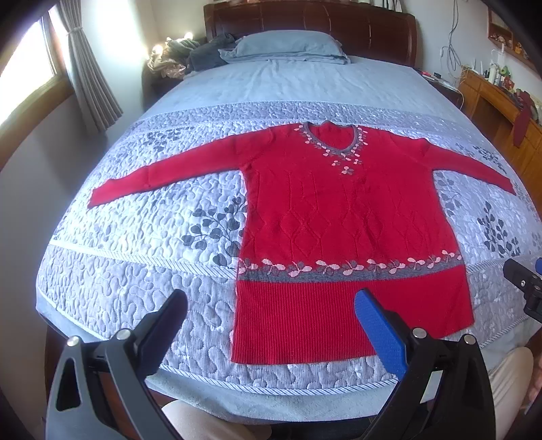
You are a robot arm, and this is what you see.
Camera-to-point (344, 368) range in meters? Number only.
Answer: 0.213
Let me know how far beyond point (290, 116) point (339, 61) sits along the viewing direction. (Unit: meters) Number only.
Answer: 0.343
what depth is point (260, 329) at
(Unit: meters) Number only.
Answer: 0.245
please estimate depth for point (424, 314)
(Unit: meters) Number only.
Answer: 0.230
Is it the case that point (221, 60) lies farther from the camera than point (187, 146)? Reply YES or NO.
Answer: YES.
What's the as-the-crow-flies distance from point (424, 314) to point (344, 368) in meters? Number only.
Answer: 0.146
